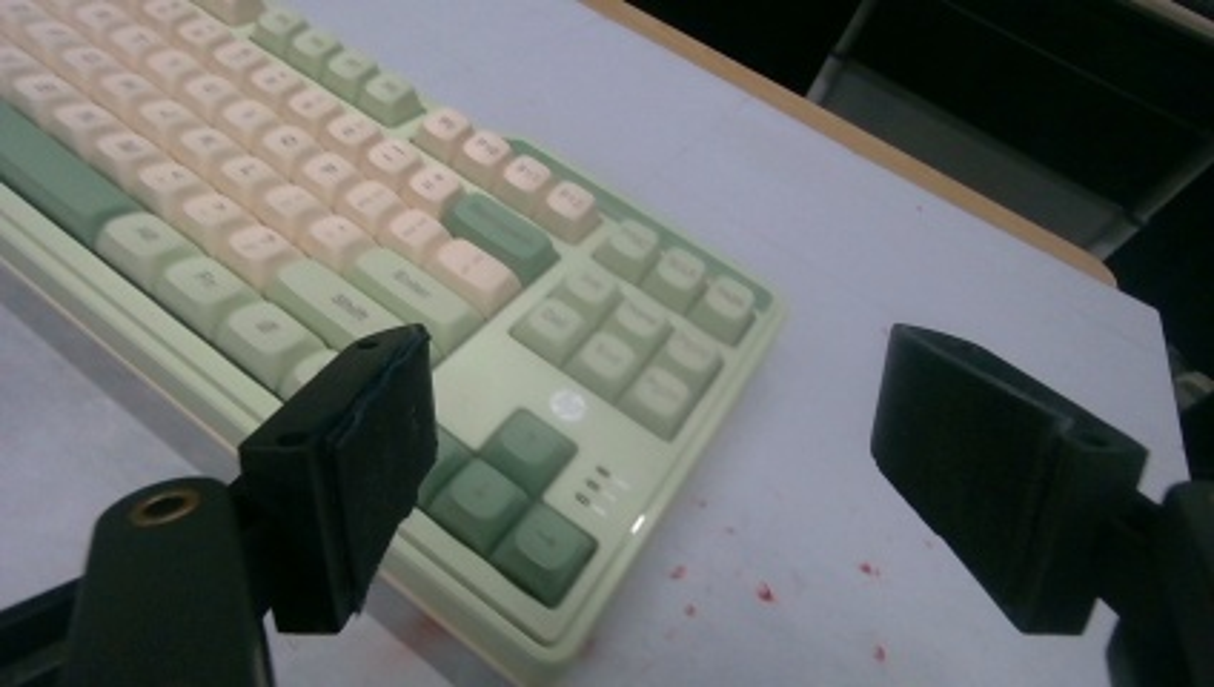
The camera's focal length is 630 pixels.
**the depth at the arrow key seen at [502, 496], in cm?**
14.8 cm.

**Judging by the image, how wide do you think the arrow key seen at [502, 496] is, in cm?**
1.6 cm.

